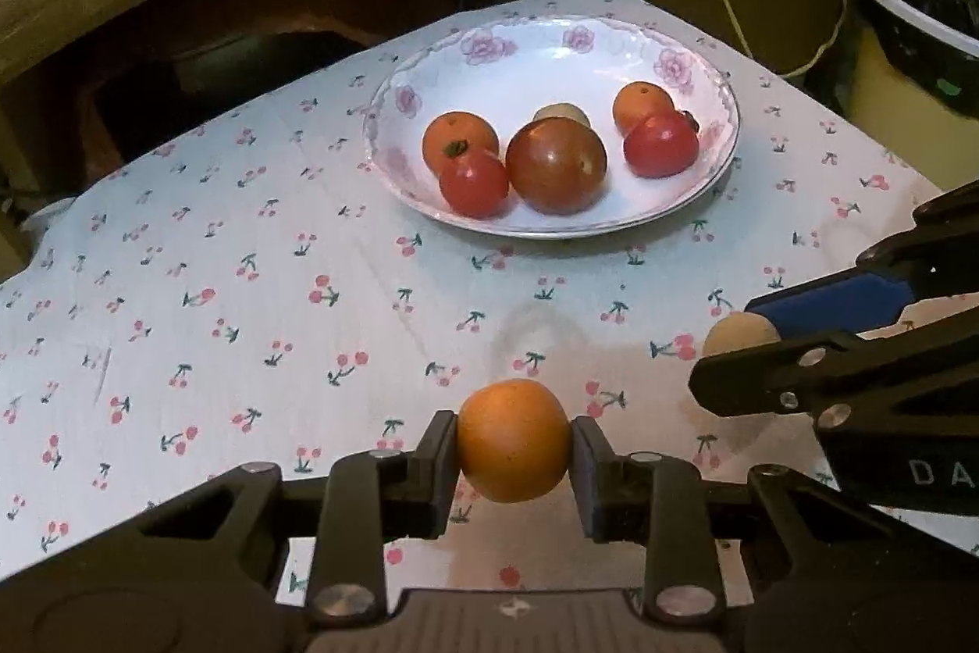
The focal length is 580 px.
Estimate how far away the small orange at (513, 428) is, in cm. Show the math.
True size ≈ 3.2 cm
Endpoints: (507, 379), (522, 501)
Size in the image = √((522 - 507)² + (501 - 379)²) = 123 px
Depth = focal length · true size / size in the image = 580 · 3.2 / 123 = 15.1 cm
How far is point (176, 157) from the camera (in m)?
0.33
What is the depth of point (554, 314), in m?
0.23
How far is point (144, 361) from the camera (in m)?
0.23
